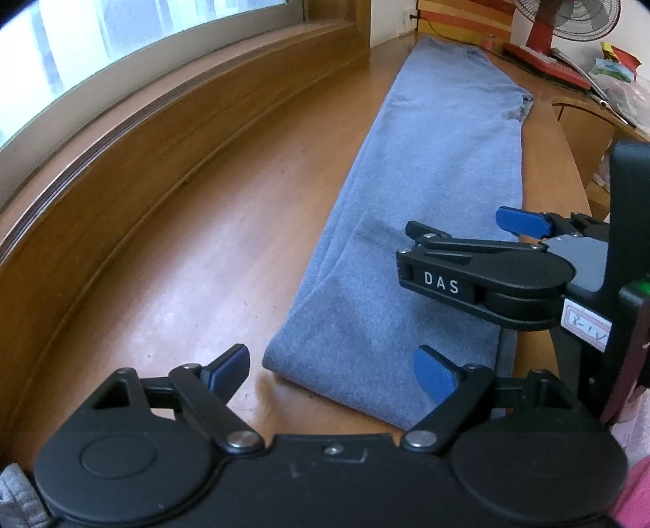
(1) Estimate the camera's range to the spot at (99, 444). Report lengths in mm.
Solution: 45 mm
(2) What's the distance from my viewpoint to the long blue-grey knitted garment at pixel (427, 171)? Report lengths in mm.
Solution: 258 mm
